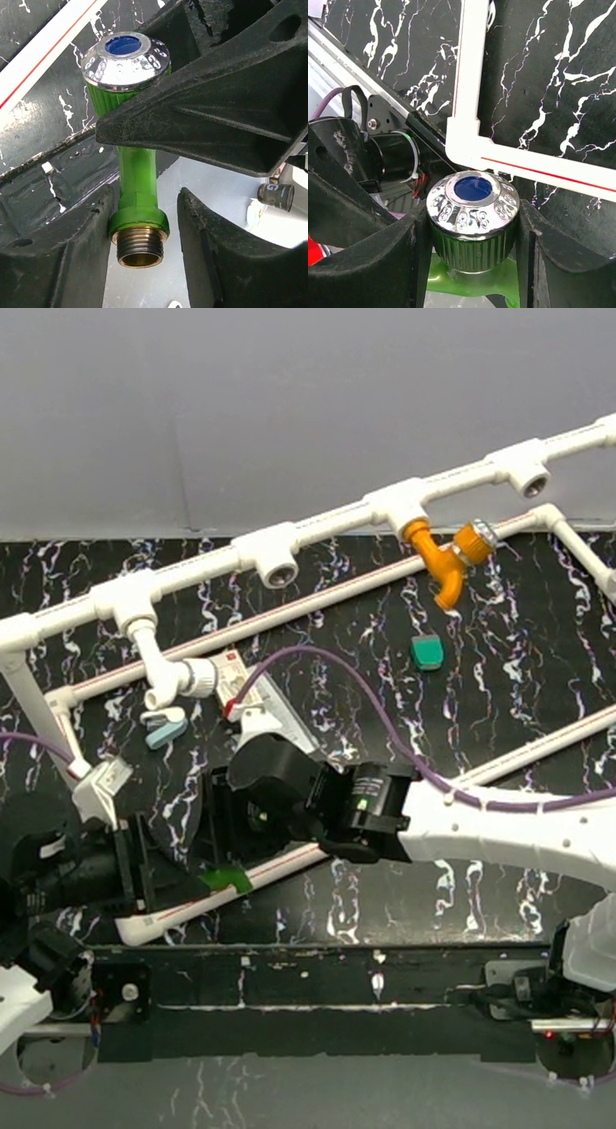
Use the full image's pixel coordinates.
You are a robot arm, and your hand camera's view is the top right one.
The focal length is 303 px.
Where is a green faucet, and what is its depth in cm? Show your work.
Pixel: (473, 199)
Edges: (433, 243), (514, 242)
Apparent size = sqrt((514 - 433)^2 + (243 - 242)^2) = 81 px
Real size: about 3.3 cm
Distance = focal length * real size / apparent size = 303 * 3.3 / 81 = 12.3 cm
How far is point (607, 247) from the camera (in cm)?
26.7
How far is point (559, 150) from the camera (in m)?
0.277
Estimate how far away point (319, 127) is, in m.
0.270
